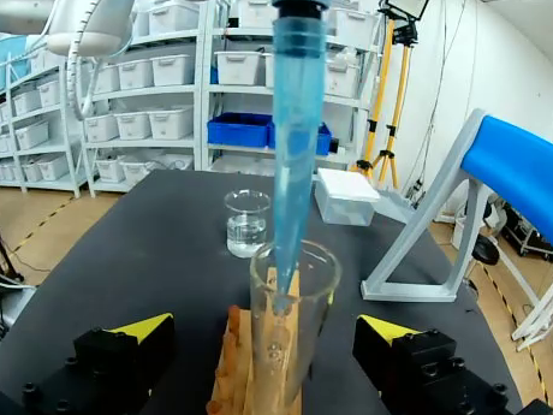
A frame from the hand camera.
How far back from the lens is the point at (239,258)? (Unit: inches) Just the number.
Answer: 14.5
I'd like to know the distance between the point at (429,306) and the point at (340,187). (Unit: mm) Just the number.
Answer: 269
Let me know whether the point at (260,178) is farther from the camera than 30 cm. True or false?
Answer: true
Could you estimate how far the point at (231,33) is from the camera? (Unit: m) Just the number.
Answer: 1.369
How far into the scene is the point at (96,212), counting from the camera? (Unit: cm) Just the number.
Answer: 177.6
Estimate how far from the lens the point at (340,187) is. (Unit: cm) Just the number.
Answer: 47.5
